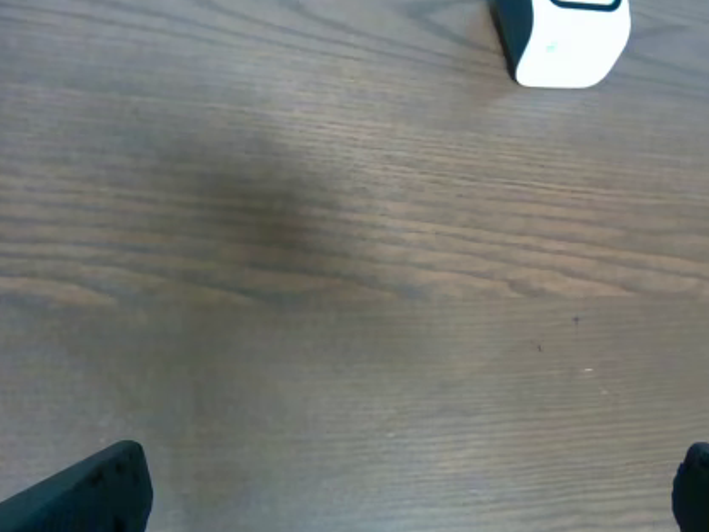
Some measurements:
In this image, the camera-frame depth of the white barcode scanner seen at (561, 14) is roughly 39.2 centimetres.
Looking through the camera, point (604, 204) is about 41.5 centimetres away.
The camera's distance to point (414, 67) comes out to 43.0 centimetres.
